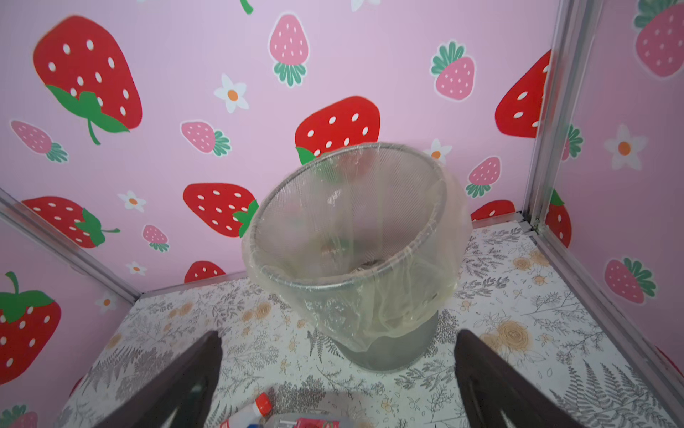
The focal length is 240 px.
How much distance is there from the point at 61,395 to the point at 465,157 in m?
1.114

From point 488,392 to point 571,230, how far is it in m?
0.582

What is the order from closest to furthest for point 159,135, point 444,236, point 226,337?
point 444,236 → point 159,135 → point 226,337

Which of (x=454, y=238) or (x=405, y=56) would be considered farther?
(x=405, y=56)

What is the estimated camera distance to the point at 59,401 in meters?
0.599

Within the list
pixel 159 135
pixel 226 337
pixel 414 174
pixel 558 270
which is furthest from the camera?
pixel 226 337

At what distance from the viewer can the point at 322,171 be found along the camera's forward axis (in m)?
0.426

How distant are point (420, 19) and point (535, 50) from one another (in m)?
0.199

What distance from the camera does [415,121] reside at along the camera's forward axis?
46.4 centimetres

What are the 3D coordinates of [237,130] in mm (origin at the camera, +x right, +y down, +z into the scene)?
(-203, -150, 484)

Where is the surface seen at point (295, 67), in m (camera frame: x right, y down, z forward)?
(-0.073, -0.231, 0.416)

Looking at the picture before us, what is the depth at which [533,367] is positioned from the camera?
14.02 inches

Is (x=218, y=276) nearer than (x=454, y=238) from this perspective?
No

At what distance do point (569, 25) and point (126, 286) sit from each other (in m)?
1.227

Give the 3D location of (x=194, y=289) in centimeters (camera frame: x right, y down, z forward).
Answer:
(-43.2, 22.1, 72.2)

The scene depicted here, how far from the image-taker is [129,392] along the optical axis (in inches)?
21.34

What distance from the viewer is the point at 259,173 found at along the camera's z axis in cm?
54.2

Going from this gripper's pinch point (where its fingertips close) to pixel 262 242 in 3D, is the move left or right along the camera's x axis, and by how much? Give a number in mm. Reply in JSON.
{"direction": "left", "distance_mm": 107}

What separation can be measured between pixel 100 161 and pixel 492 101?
82.3cm

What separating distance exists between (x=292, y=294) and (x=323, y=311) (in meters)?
0.035

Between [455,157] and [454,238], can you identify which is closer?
[454,238]

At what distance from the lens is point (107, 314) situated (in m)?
0.739

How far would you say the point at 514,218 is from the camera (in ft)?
1.860

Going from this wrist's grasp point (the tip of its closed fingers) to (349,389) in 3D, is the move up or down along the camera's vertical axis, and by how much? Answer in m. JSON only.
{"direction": "down", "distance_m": 0.237}

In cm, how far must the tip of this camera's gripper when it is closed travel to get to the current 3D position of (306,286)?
13.6

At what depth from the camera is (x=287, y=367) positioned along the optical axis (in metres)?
0.471

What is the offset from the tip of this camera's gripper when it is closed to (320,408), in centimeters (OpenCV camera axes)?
(-3.1, 26.4, 31.2)
